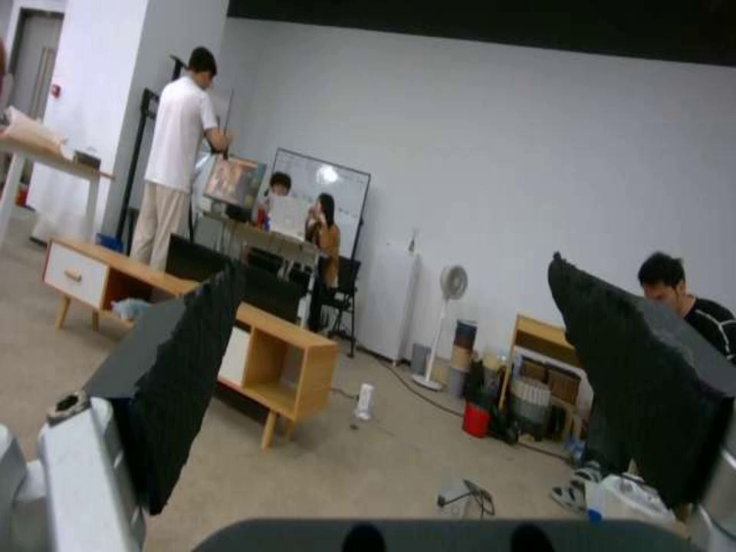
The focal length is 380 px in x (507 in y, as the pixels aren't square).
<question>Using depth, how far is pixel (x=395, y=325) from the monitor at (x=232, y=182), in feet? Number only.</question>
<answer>6.9</answer>
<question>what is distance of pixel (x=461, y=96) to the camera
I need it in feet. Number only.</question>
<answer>15.2</answer>
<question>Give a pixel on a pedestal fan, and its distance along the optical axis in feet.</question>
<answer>(x=454, y=282), 12.9 feet</answer>
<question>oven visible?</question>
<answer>No.</answer>
